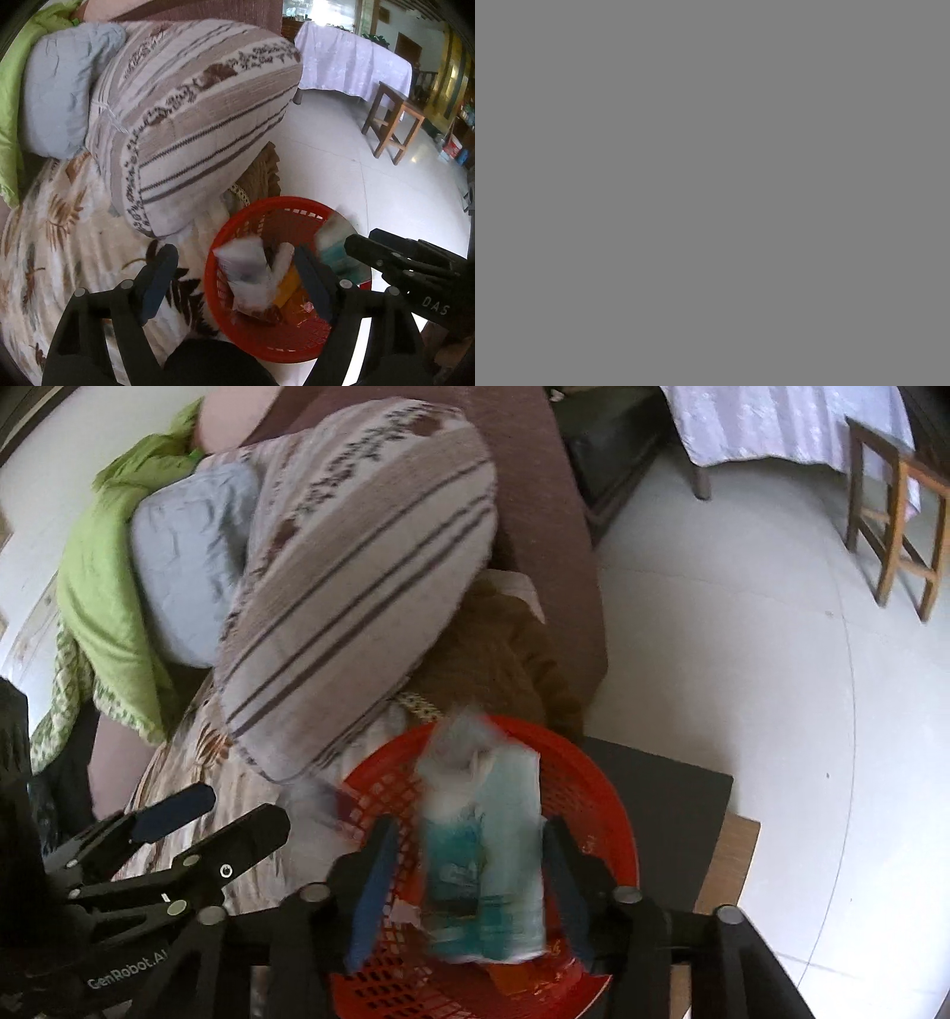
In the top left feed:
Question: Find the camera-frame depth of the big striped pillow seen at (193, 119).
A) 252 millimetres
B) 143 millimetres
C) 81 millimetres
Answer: B

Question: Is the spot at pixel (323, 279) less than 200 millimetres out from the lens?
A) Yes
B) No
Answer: A

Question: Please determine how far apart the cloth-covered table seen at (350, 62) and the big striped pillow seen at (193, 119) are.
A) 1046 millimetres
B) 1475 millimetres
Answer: B

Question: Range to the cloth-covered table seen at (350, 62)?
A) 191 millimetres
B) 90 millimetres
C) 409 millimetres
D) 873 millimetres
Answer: D

